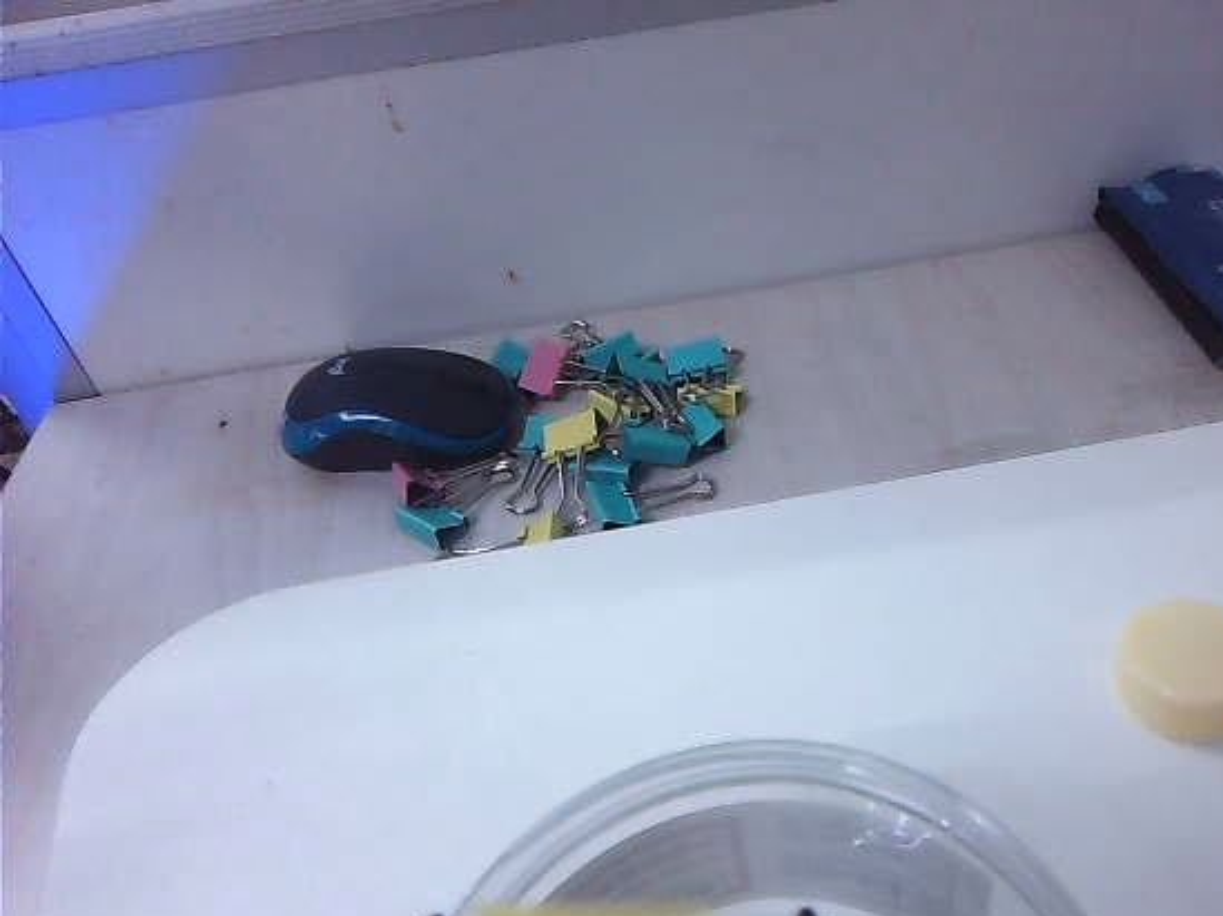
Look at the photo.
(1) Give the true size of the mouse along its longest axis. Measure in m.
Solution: 0.099
